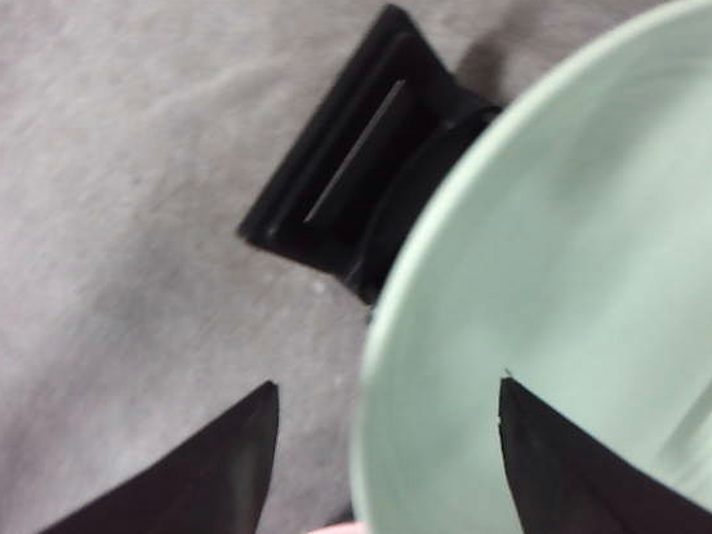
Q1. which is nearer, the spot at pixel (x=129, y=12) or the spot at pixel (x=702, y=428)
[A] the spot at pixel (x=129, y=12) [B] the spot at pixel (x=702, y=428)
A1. [B] the spot at pixel (x=702, y=428)

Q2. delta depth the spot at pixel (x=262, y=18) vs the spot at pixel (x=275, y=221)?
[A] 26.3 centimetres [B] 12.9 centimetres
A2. [B] 12.9 centimetres

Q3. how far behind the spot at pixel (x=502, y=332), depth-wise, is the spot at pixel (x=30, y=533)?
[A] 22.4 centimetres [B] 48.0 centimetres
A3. [A] 22.4 centimetres

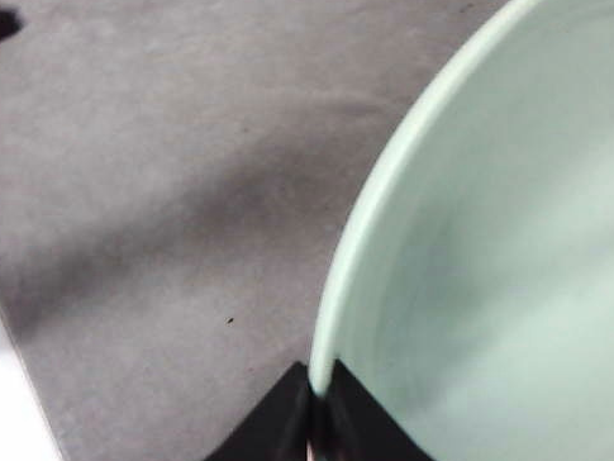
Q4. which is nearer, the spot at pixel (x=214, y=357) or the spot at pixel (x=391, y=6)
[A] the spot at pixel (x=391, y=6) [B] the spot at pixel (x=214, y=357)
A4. [B] the spot at pixel (x=214, y=357)

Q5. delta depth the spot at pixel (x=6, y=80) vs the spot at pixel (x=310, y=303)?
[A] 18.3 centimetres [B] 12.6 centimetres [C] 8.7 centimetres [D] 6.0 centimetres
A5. [B] 12.6 centimetres

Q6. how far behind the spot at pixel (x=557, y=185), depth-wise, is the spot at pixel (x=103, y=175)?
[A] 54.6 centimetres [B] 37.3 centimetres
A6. [B] 37.3 centimetres

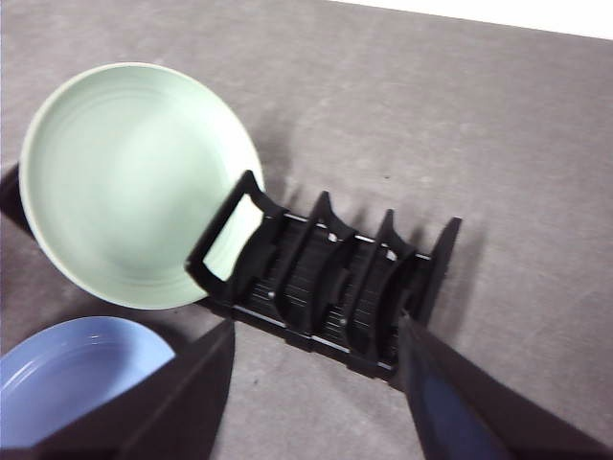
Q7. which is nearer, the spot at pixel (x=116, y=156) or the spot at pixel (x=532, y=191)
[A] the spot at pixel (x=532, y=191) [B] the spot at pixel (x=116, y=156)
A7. [B] the spot at pixel (x=116, y=156)

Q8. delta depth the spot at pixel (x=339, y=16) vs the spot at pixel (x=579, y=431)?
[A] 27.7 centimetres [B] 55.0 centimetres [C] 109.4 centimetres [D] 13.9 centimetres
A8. [B] 55.0 centimetres

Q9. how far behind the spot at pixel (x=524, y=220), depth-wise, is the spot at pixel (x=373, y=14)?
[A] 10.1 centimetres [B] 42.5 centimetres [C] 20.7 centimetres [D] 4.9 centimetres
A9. [C] 20.7 centimetres

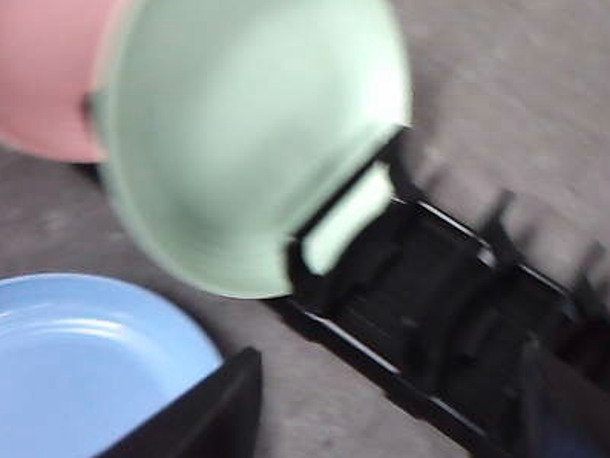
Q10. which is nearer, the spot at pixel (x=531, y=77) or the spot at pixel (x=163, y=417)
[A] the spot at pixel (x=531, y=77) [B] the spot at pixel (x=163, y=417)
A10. [B] the spot at pixel (x=163, y=417)

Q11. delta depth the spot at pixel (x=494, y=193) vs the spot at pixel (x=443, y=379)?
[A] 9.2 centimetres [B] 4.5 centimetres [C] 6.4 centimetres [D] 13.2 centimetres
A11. [A] 9.2 centimetres

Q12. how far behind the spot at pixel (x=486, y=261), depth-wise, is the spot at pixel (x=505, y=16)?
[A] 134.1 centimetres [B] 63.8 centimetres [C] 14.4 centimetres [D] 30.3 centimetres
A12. [C] 14.4 centimetres

